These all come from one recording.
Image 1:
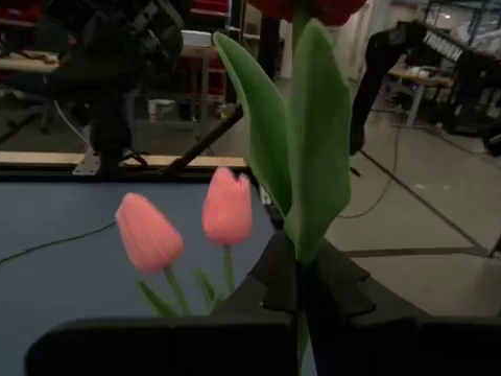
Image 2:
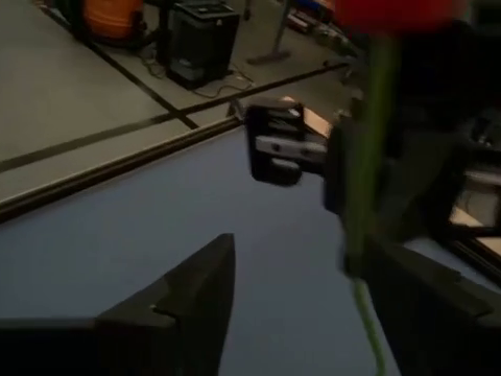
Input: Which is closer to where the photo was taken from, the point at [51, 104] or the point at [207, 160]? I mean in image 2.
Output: the point at [207, 160]
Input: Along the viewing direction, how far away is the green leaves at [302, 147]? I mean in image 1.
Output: 3.2 inches
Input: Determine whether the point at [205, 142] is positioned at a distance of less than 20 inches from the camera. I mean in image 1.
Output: nope
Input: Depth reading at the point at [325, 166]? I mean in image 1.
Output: 3.3 inches
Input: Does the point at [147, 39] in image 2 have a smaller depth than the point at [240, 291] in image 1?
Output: nope
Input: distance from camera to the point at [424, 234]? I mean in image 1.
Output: 91.5 inches
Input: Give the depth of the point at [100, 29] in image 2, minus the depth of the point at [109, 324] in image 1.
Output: 104.9 inches
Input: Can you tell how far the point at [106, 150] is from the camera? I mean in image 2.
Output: 76.5 inches
